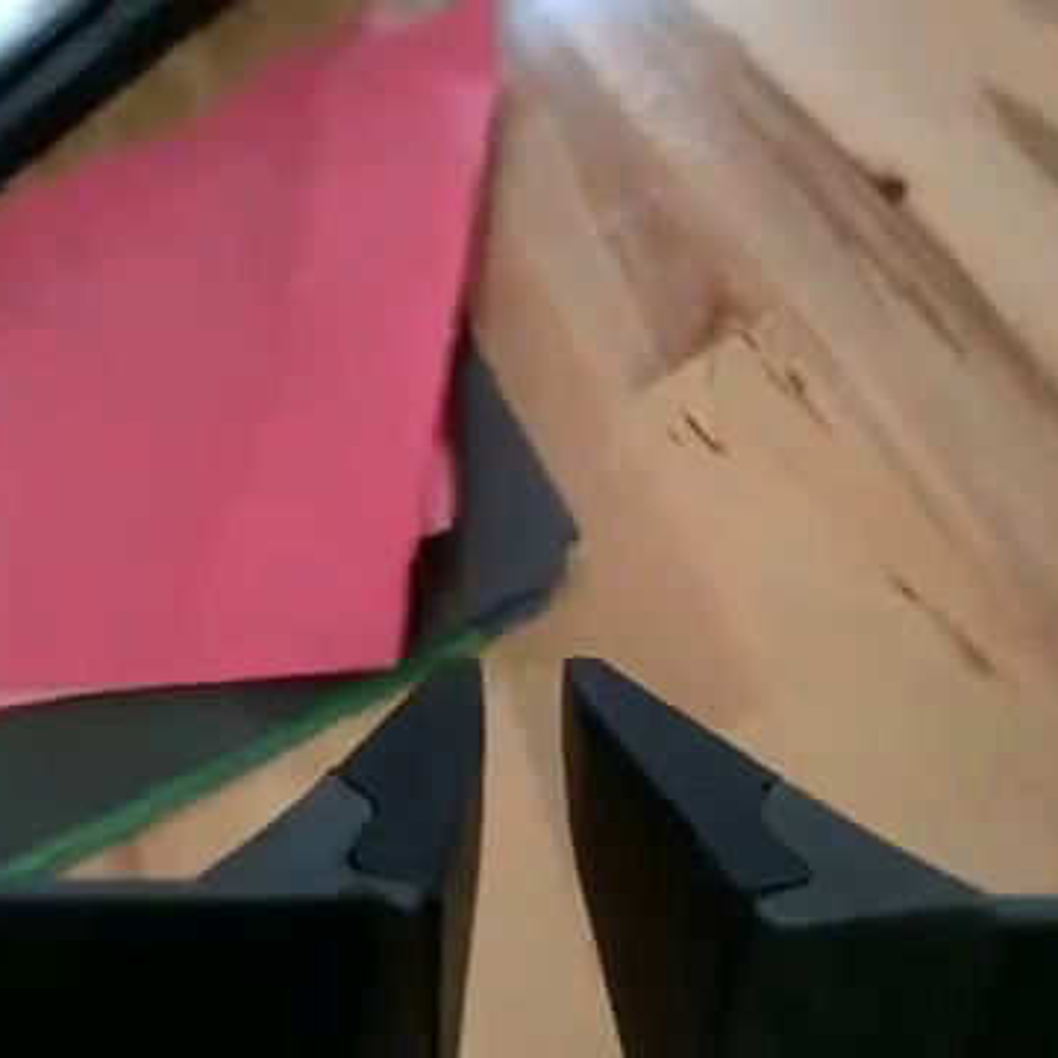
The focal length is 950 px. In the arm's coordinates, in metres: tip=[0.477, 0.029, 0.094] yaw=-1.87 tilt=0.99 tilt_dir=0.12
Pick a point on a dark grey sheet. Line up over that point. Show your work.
Dark grey sheet: pixel (495, 545)
Spot straight below the gripper: (758, 850)
Gap right in the picture ≈ -0.050 m
Gap up in the picture ≈ 0.077 m
Picture right, in the arm's axes = (cos(yaw), sin(yaw)) = (cos(-1.87), sin(-1.87)) = (-0.295, -0.956)
Picture up, in the arm's axes = (-sin(yaw), cos(yaw)) = (0.956, -0.295)
Move = gap right * picture right + gap up * picture up = -0.050 * (-0.295, -0.956) + 0.077 * (0.956, -0.295) = (0.088, 0.025) m
Target = tip + move = (0.477, 0.029) + (0.088, 0.025) = (0.565, 0.054) m
Length of the move = sqrt(0.088^2 + 0.025^2) = 0.091 m
Lined up before the move (within 0.02 m)? 0.091 >= 0.02, so no
